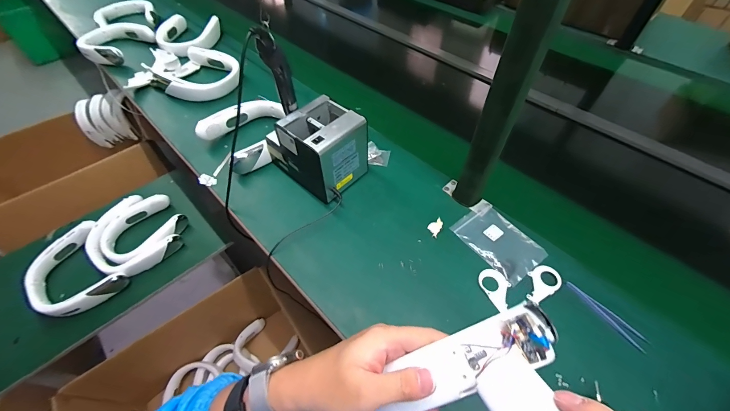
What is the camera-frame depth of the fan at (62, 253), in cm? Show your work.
Edges: (93, 221), (35, 311)
True span across the view ~ 27.9 cm
Span in the image = sqrt((93 - 35)**2 + (311 - 221)**2) = 107 px
Focal length ~ 310 px
Depth = focal length * true span / span in the image = 310 * 27.9 / 107 = 80.8 cm
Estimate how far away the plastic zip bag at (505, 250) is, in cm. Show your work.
Edges: (468, 213), (530, 271)
True span across the view ~ 15.9 cm
Span in the image = sqrt((530 - 468)**2 + (271 - 213)**2) = 85 px
Depth = focal length * true span / span in the image = 310 * 15.9 / 85 = 58.0 cm
